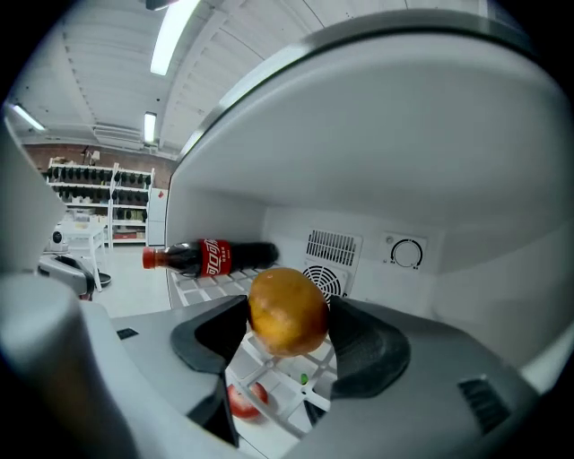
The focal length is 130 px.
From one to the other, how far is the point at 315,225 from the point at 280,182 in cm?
14.5

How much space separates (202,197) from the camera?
0.687ft

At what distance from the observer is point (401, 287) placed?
0.498ft

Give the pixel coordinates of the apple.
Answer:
(244, 400)

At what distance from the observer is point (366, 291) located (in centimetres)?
18.4

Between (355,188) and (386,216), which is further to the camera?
(386,216)

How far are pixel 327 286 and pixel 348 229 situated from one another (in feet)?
0.34

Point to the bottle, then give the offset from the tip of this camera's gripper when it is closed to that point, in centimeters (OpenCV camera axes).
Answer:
[211, 257], offset (-10.6, -1.0, 7.7)

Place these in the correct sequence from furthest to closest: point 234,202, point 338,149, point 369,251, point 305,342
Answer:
point 234,202, point 369,251, point 305,342, point 338,149

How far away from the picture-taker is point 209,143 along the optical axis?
0.06m

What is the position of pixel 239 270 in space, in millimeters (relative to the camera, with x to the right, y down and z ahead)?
(-89, 76, 235)

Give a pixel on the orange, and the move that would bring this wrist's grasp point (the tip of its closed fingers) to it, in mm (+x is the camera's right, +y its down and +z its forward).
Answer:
[287, 311], offset (7, 1, -25)

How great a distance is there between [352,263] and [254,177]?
0.618ft

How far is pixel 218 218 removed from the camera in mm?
239

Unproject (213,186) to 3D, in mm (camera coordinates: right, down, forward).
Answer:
(-103, -60, 172)

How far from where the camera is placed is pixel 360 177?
7.3 centimetres

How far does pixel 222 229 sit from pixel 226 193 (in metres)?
0.07

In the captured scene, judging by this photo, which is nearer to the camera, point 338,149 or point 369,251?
point 338,149

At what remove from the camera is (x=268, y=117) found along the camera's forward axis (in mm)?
39

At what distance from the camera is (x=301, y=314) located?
0.266 feet
